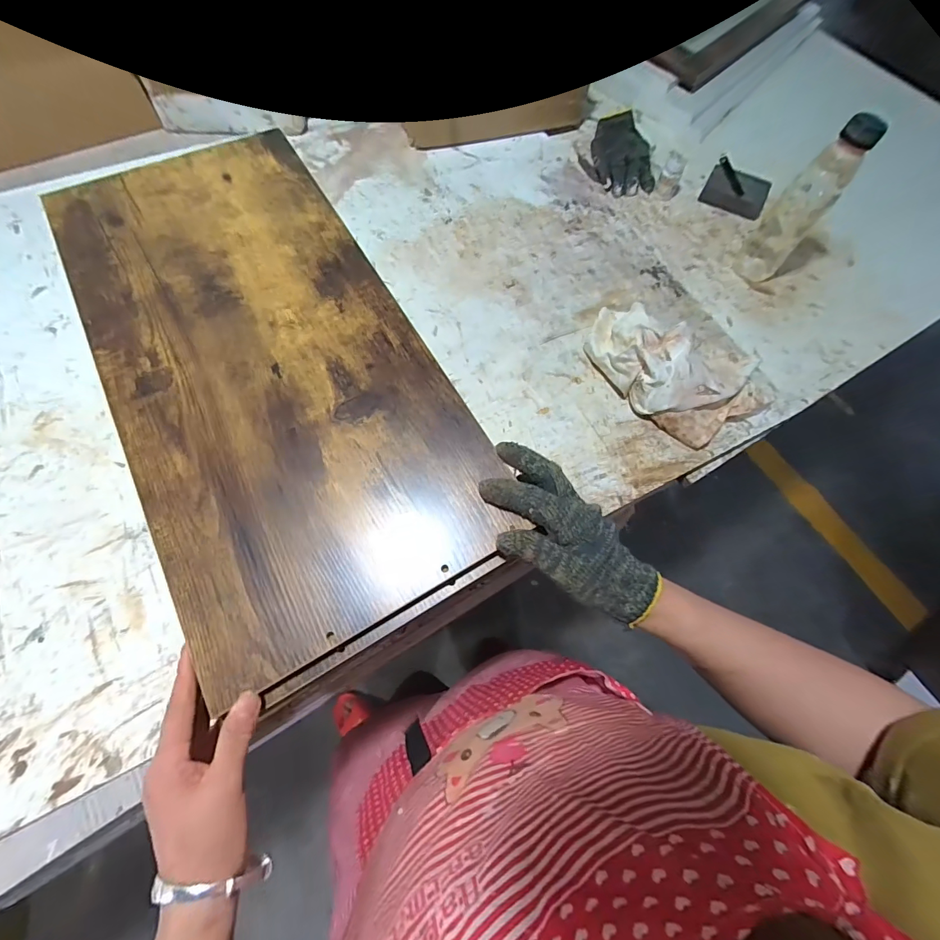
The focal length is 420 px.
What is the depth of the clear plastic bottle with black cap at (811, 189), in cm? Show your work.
Edges: (876, 114), (742, 277)
Actual span ≈ 28.9 cm
Apparent span = √((876 - 742)² + (277 - 114)²) = 211 px
Distance = focal length × actual span / apparent span = 420 × 28.9 / 211 = 57.5 cm
